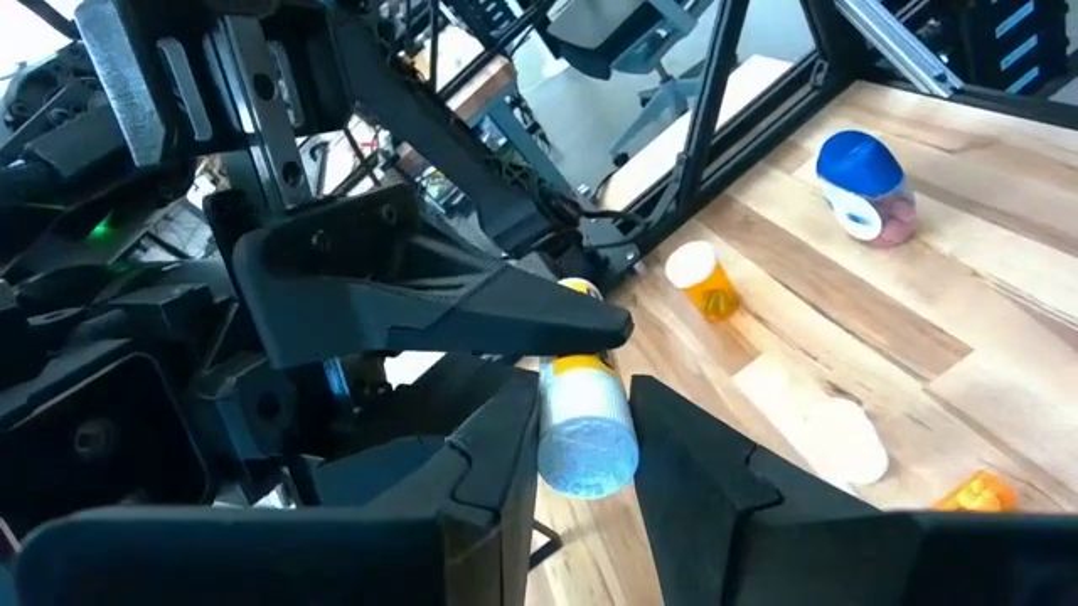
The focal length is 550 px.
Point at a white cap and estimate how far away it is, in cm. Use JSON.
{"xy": [691, 263], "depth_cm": 48.2}
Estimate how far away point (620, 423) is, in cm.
9.6
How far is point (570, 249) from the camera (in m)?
0.610
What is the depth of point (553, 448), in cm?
9.6
